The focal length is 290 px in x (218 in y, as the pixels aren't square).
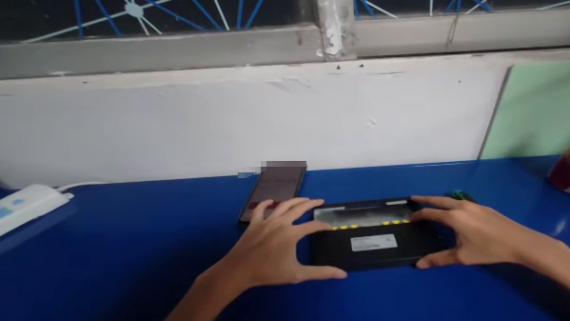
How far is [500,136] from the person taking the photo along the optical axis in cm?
44.0

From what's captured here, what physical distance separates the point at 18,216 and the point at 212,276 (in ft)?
1.414

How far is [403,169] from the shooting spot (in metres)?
0.525

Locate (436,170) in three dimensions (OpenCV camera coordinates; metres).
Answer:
(0.291, 0.029, 0.521)

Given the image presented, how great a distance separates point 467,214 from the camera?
29.8 centimetres

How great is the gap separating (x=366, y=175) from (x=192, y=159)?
0.311m

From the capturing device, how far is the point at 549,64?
12.87 inches

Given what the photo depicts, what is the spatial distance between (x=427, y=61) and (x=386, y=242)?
34.2cm

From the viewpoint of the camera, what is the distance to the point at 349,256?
1.202ft

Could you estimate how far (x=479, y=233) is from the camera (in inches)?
11.07

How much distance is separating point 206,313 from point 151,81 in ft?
1.317

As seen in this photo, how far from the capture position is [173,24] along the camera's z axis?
447 mm

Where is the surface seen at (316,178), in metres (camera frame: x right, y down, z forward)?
(0.059, 0.040, 0.529)

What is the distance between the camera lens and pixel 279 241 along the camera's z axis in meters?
0.348

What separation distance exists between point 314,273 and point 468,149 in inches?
14.73

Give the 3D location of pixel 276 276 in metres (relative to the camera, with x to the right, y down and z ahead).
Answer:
(-0.004, 0.152, 0.326)

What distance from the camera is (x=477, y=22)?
385mm
